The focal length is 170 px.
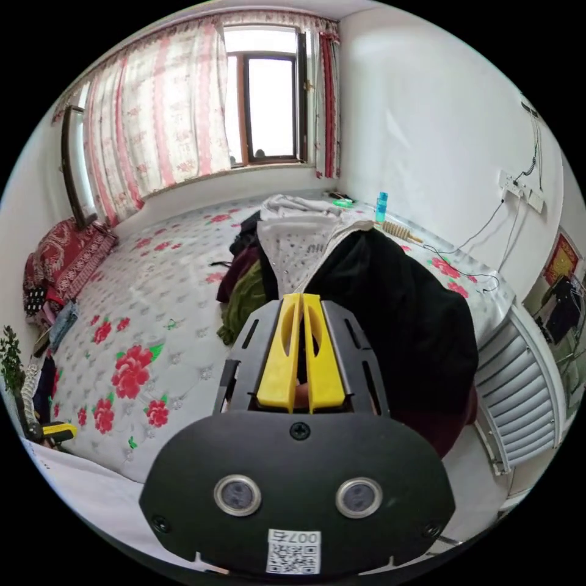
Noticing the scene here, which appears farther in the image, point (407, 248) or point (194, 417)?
point (407, 248)

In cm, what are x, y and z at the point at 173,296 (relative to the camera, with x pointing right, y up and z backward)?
(-66.5, 1.4, -81.3)

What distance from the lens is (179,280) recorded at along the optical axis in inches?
35.73

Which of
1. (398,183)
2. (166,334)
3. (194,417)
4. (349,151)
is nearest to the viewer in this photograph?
(194,417)

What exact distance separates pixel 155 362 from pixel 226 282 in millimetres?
452

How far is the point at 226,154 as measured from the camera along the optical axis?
1.550 meters

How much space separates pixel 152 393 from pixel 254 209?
1.985m

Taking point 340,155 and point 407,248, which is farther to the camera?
point 340,155

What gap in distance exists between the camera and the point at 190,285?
0.872m

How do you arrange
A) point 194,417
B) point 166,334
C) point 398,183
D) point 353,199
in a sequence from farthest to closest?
point 353,199 > point 398,183 > point 166,334 > point 194,417

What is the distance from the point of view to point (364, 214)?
1.580 meters

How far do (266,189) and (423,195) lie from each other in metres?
1.919

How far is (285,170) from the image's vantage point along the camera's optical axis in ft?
6.439

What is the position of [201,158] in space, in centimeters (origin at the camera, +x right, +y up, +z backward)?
(-108.0, 165.5, -144.5)

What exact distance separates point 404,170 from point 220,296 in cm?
190.1

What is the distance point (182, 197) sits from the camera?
166.0 cm

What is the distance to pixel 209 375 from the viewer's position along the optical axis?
1.722 ft

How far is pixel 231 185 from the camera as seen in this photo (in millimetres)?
1853

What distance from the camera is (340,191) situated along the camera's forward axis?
2.230 meters

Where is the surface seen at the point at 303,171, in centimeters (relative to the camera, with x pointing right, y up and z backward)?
(14.0, 179.8, -204.6)

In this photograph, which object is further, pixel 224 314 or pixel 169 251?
pixel 169 251

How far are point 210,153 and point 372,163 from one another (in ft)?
6.147

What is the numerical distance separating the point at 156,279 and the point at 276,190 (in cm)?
196.5
